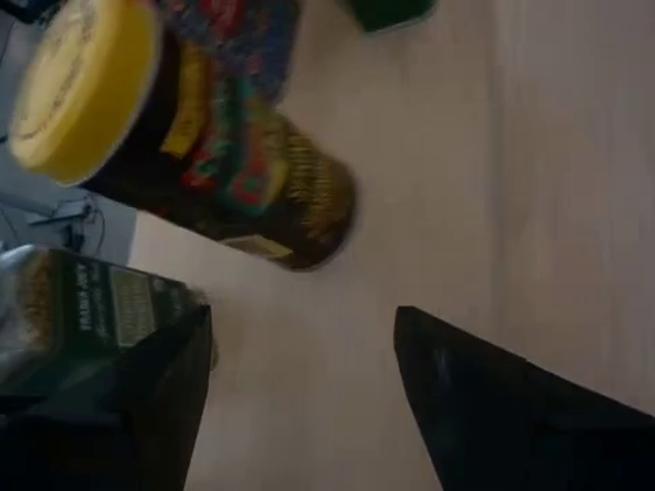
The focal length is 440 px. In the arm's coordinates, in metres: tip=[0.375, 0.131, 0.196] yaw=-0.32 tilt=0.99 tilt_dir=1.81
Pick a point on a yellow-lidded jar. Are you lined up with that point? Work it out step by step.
Yellow-lidded jar: pixel (173, 124)
Going straight down, the gripper lands at: (392, 356)
Gap right in the image ≈ -0.007 m
Gap up in the image ≈ 0.040 m
Image right, in the arm's axes = (cos(yaw), sin(yaw)) = (cos(-0.32), sin(-0.32)) = (0.949, -0.315)
Image up, in the arm's axes = (-sin(yaw), cos(yaw)) = (0.315, 0.949)
Move = gap right × image right + gap up × image up = -0.007 × (0.949, -0.315) + 0.040 × (0.315, 0.949) = (0.006, 0.040) m
Goal = tip + move = (0.375, 0.131) + (0.006, 0.040) = (0.381, 0.171) m
Length of the move = √(0.006² + 0.040²) = 0.040 m
Lined up (within 0.02 m)? 0.040 ≥ 0.02, so no
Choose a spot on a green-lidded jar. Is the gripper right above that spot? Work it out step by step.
Green-lidded jar: pixel (10, 321)
Going straight down, the gripper lands at: (392, 356)
Gap right in the image ≈ -0.081 m
Gap up in the image ≈ 0.008 m
Image right, in the arm's axes = (cos(yaw), sin(yaw)) = (cos(-0.32), sin(-0.32)) = (0.949, -0.315)
Image up, in the arm's axes = (-sin(yaw), cos(yaw)) = (0.315, 0.949)
Move = gap right × image right + gap up × image up = -0.081 × (0.949, -0.315) + 0.008 × (0.315, 0.949) = (-0.074, 0.033) m
Goal = tip + move = (0.375, 0.131) + (-0.074, 0.033) = (0.301, 0.164) m
Length of the move = √((-0.074)² + 0.033²) = 0.081 m
Lined up (within 0.02 m)? 0.081 ≥ 0.02, so no
